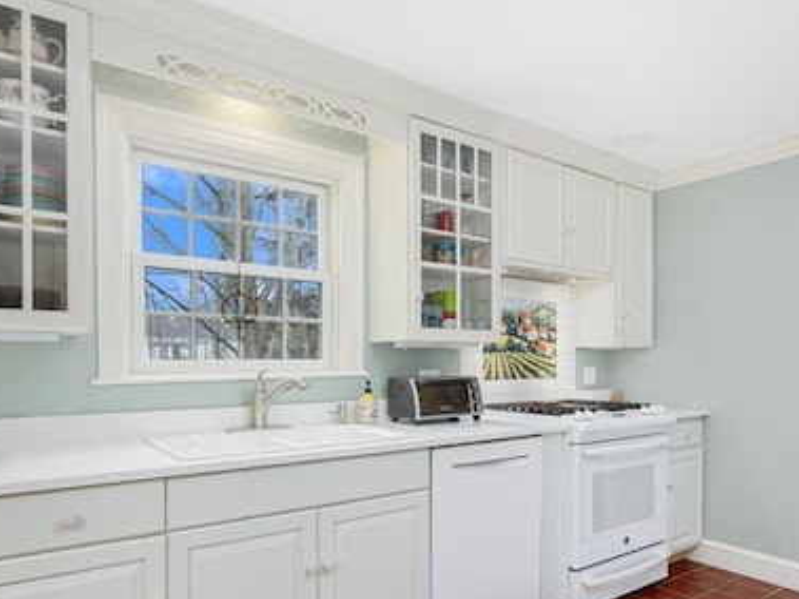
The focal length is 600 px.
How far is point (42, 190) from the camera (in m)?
1.809
